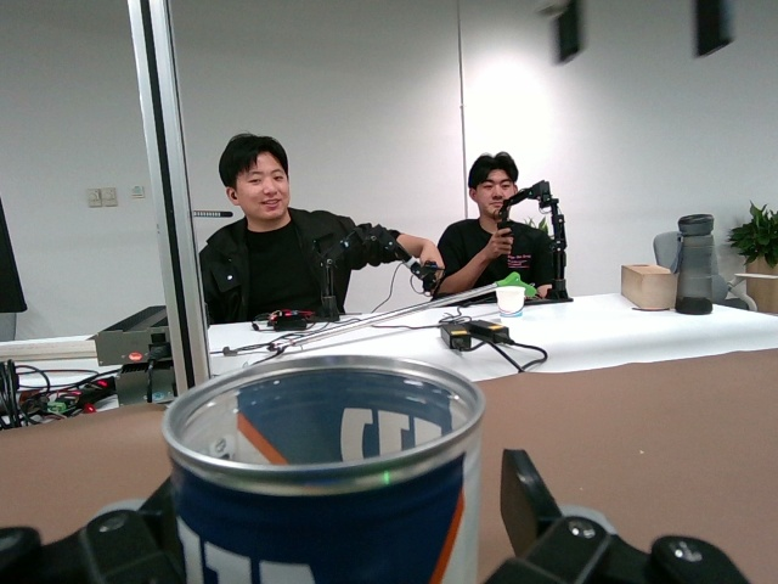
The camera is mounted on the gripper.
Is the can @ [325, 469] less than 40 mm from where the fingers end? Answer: No.
